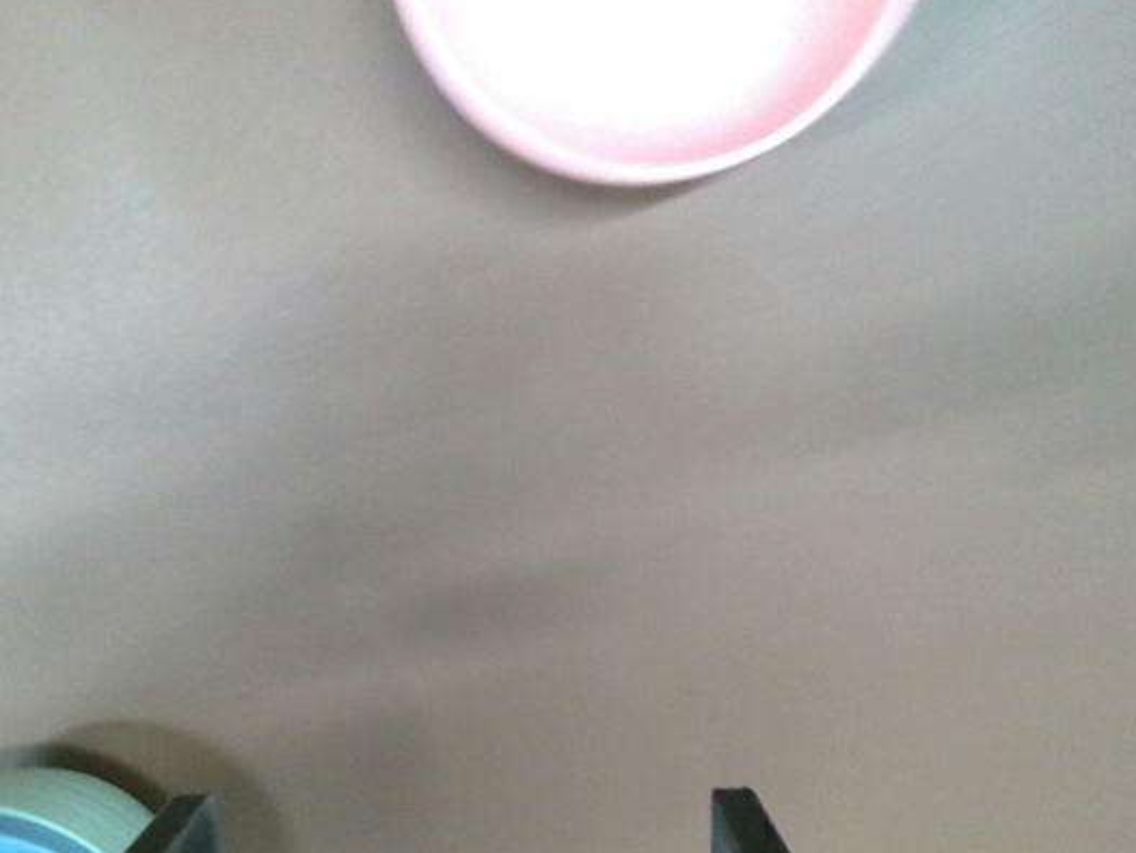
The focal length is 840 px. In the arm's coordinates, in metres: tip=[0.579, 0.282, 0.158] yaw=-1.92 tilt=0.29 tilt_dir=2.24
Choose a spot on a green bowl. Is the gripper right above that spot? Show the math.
Green bowl: pixel (46, 808)
Going straight down, the gripper lands at: (556, 503)
Error right in the picture ≈ -0.186 m
Error up in the picture ≈ -0.106 m
Picture right, in the arm's axes = (cos(yaw), sin(yaw)) = (cos(-1.92), sin(-1.92)) = (-0.342, -0.940)
Picture up, in the arm's axes = (-sin(yaw), cos(yaw)) = (0.940, -0.342)
Move = error right · picture right + error up · picture up = -0.186 · (-0.342, -0.940) + (-0.106) · (0.940, -0.342) = (-0.036, 0.211) m
New position = tip + move = (0.579, 0.282) + (-0.036, 0.211) = (0.543, 0.493) m
Length of the move = √((-0.036)² + 0.211²) = 0.214 m
Lined up (within 0.02 m)? 0.214 ≥ 0.02, so no
